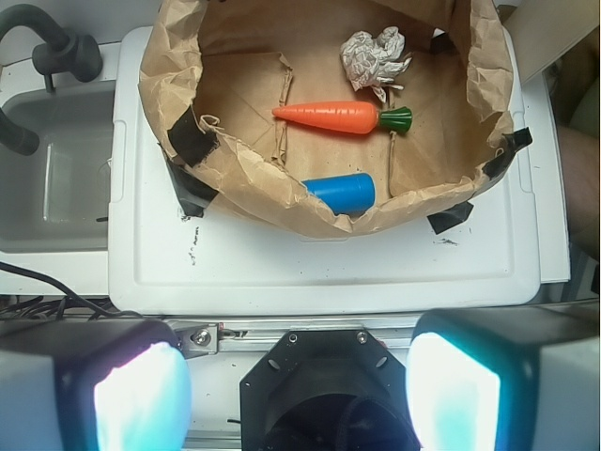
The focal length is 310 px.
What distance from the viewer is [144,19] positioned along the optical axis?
310mm

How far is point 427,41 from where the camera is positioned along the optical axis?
0.959 feet

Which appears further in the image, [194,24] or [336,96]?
[336,96]

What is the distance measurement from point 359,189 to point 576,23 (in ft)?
0.76

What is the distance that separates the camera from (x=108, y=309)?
0.987 ft

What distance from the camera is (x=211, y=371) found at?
0.29 m

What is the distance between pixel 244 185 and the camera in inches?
6.97

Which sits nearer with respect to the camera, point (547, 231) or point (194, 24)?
point (194, 24)

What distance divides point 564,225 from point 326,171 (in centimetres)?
24.7

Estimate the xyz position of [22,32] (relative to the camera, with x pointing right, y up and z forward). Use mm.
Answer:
(-305, 229, 312)

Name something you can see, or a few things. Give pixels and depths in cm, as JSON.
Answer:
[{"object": "blue cylinder", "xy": [341, 192], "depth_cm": 26.9}, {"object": "dark faucet", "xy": [56, 52], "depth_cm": 30.3}, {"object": "carrot", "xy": [339, 115], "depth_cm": 28.1}, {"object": "bag", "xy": [236, 174], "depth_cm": 17.7}, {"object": "white paper", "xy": [372, 56], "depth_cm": 25.7}]

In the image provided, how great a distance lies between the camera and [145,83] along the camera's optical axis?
204mm

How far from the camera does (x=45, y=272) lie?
1.015 ft

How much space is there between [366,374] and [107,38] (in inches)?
17.11

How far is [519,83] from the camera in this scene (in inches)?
11.77

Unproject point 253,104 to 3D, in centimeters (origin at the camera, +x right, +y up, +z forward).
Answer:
(-3.2, 12.3, 30.1)

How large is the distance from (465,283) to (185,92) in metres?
0.28
